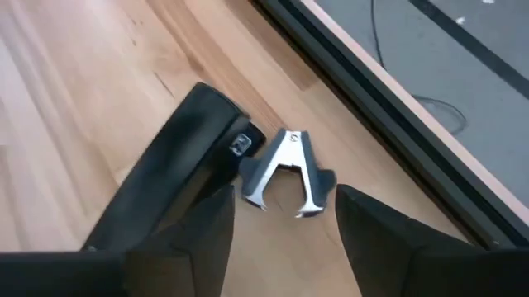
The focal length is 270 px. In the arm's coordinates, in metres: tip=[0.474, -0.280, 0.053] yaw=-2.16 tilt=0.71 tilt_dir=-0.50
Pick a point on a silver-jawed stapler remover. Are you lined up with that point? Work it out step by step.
Silver-jawed stapler remover: pixel (291, 152)
Going straight down, the gripper lands at: (287, 213)
Offset right in the picture ≈ 0.004 m
Offset up in the picture ≈ 0.034 m
Picture right, in the arm's axes = (cos(yaw), sin(yaw)) = (cos(-2.16), sin(-2.16)) = (-0.556, -0.831)
Picture up, in the arm's axes = (-sin(yaw), cos(yaw)) = (0.831, -0.556)
Move = offset right * picture right + offset up * picture up = 0.004 * (-0.556, -0.831) + 0.034 * (0.831, -0.556) = (0.026, -0.022) m
New position = tip + move = (0.474, -0.280) + (0.026, -0.022) = (0.500, -0.302) m
Length of the move = sqrt(0.026^2 + (-0.022)^2) = 0.034 m
Lined up (within 0.02 m)? 0.034 >= 0.02, so no
